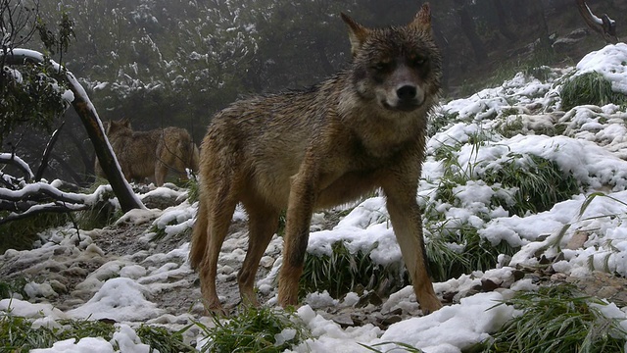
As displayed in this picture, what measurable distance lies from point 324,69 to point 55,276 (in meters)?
18.6

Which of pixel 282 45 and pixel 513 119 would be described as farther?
pixel 282 45

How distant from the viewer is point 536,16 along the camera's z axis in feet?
89.9

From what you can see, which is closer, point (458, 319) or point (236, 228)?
point (458, 319)

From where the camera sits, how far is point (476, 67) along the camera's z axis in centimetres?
2605

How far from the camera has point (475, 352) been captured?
300cm

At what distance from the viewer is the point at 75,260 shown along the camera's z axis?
25.5 ft

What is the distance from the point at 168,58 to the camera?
25625mm

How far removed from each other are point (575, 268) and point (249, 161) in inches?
99.7

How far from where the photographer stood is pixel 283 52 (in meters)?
25.0

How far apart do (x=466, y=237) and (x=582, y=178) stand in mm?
1551

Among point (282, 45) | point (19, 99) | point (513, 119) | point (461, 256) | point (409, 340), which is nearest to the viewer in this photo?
point (409, 340)

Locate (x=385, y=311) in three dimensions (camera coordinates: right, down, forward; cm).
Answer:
(48, 90, 435)

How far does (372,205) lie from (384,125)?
93.2 inches

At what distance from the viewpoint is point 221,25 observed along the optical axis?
2681 centimetres

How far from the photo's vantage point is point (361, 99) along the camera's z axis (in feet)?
13.9

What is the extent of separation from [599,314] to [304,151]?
2.33 meters

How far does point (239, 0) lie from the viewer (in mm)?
27672

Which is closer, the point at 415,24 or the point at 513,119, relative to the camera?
the point at 415,24

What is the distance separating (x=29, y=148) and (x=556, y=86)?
1987 centimetres

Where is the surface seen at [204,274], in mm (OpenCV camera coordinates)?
(-879, 785, 5262)

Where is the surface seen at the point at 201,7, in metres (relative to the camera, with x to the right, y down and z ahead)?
(-4.86, -7.32, 28.31)

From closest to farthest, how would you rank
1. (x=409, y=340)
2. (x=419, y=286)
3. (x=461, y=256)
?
1. (x=409, y=340)
2. (x=419, y=286)
3. (x=461, y=256)
